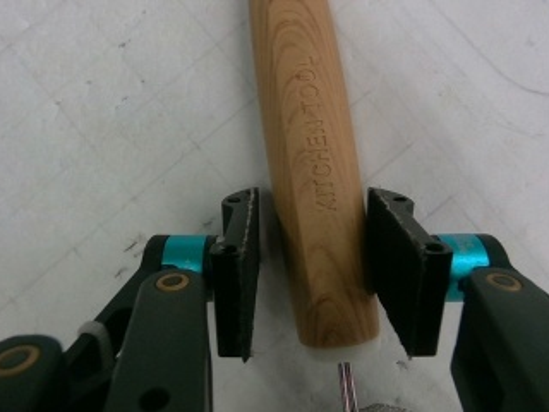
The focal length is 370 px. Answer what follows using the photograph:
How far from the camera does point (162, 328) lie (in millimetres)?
54

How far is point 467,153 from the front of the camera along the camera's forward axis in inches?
4.18

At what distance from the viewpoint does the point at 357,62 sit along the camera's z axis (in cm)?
10.7

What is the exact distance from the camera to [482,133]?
106 mm

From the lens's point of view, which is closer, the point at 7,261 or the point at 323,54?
the point at 323,54

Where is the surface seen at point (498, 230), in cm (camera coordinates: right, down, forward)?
(6.4, 0.7, 10.6)

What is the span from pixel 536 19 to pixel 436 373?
0.345 feet

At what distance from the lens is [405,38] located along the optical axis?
10.6 centimetres

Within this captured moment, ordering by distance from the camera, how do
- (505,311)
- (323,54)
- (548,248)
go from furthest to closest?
(548,248)
(323,54)
(505,311)

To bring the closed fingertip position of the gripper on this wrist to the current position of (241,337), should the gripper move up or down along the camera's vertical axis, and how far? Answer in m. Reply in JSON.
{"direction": "down", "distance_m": 0.018}

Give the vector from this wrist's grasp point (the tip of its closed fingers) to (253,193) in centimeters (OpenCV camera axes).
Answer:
(-1.4, -1.0, -1.7)

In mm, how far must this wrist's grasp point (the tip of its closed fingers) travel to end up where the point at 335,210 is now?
32

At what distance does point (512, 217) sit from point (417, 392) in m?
0.057

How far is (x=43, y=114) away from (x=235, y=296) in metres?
0.084

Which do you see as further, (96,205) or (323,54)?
(96,205)

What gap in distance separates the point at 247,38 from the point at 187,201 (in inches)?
1.96

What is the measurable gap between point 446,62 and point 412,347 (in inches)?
3.17

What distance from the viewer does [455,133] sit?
0.348ft

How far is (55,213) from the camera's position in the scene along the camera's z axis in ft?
0.351

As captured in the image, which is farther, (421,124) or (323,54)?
(421,124)

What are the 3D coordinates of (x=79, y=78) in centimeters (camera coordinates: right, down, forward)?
(-5.6, -3.7, 10.7)

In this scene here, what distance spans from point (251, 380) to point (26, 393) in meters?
0.072

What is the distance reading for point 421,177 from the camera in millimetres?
106

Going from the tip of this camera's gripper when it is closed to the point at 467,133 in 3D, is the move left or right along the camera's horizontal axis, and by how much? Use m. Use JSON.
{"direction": "right", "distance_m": 0.046}

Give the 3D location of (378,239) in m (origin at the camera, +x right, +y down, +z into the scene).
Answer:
(0.023, 0.007, 0.082)

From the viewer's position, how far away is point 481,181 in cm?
10.6

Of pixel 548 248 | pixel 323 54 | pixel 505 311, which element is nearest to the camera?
pixel 505 311
